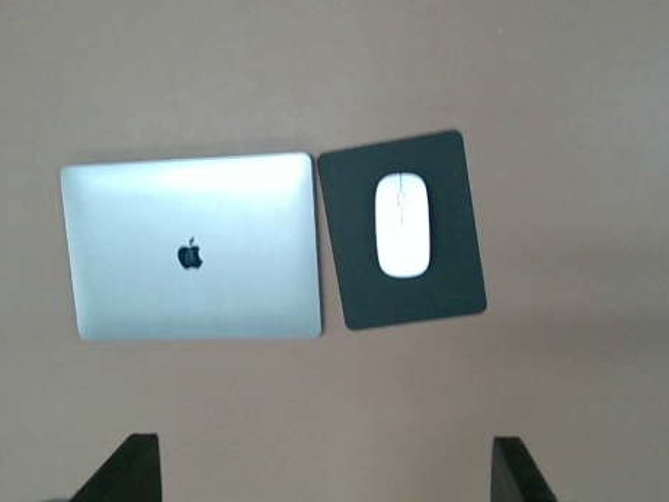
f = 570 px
**Question:** From where this photo was taken, how far away is pixel (195, 347)?
**Answer:** 69.2 cm

**Question:** closer to camera: pixel (546, 144) or pixel (201, 387)?
**Answer:** Pixel (546, 144)

**Question:** Pixel (365, 128) is how far from the camera?
**Answer:** 62.8 cm

**Question:** How far away from the viewer does pixel (541, 118) sit?
**Answer:** 59.7 cm

**Question:** Pixel (473, 299) and pixel (541, 118): distance?
**Answer:** 21.1 cm

**Question:** Depth reading at pixel (473, 299)?
**Answer:** 63.3 cm

